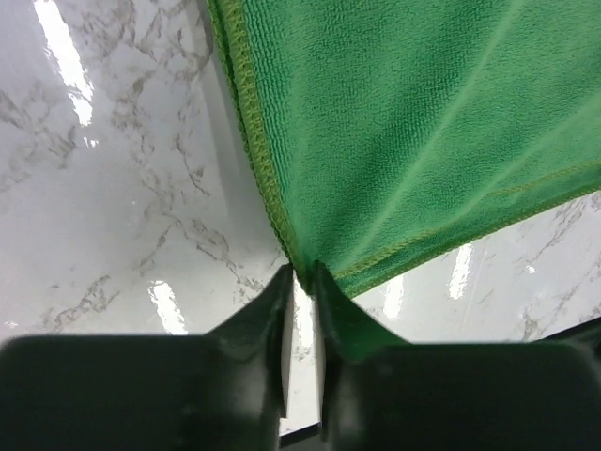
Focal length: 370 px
What is the distance between the camera and the point at (254, 165) (centimeters)? Number only.
12.4
How far off is the point at (332, 42) from the point at (130, 226) (centimeters)? Number only.
9.3
In this picture, how far from the camera is the point at (346, 136) (centimeters)? Number only.
12.8
Looking at this photo, what's the depth of the point at (113, 204) (centimeters)? Number only.
12.6
